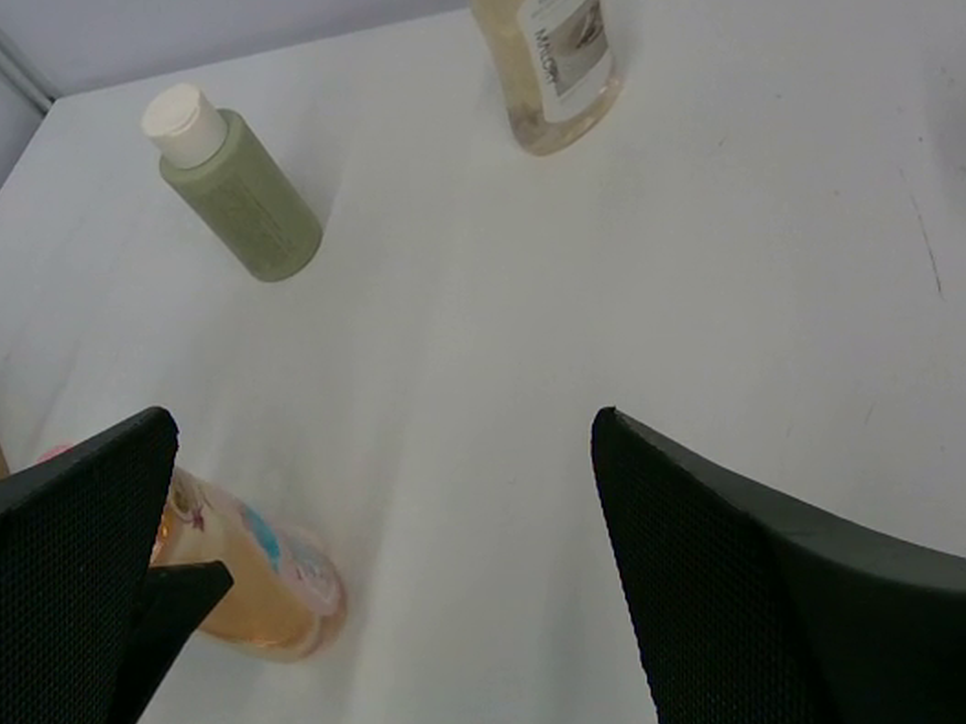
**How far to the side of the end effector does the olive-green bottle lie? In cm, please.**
Left 11 cm

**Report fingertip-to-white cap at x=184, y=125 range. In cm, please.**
37 cm

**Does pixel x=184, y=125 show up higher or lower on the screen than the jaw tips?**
Higher

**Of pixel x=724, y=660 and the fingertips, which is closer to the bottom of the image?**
Pixel x=724, y=660

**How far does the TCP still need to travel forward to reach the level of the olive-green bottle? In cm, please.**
31 cm

